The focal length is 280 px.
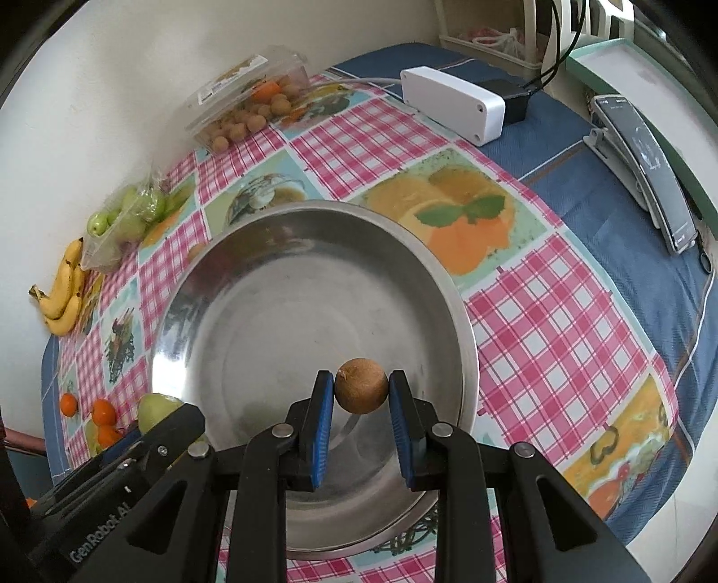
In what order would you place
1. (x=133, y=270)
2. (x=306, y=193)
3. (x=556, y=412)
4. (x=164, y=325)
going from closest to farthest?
1. (x=556, y=412)
2. (x=164, y=325)
3. (x=306, y=193)
4. (x=133, y=270)

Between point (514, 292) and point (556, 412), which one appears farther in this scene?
point (514, 292)

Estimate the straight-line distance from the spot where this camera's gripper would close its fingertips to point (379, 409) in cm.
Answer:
3.9

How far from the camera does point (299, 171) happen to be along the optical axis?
9.60 inches

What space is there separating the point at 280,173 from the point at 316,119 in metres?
0.094

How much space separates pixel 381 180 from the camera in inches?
8.45

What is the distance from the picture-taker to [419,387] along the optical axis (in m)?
0.154

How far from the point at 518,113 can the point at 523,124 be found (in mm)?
14

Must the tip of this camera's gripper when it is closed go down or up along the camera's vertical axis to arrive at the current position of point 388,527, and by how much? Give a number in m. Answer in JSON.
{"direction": "down", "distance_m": 0.072}

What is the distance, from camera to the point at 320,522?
0.130 m

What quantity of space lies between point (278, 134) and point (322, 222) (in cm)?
19.4

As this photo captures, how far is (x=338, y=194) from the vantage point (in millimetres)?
222

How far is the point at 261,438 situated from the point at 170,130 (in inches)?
19.55

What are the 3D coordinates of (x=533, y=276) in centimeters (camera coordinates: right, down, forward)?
(11.7, -2.1, 15.6)

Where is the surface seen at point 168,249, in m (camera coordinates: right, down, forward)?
(-0.225, -0.070, 0.266)

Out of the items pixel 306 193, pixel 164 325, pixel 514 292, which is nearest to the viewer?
pixel 514 292

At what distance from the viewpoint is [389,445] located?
148 mm

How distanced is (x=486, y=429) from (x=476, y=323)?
0.065m

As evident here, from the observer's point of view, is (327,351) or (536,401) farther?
(327,351)

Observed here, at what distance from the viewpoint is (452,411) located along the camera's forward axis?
12.4 cm

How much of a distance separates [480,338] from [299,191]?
0.651 ft

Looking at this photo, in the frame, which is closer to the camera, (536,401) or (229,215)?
(536,401)

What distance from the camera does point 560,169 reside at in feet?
0.578

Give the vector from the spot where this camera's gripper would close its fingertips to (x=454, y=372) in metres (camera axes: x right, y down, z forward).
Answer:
(0.047, -0.004, 0.000)

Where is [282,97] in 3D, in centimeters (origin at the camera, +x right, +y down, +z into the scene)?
(-10.3, -28.8, 28.3)

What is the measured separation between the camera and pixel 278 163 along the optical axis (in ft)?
0.843

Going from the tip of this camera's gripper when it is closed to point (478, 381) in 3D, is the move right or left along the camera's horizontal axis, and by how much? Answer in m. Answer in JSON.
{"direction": "right", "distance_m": 0.056}
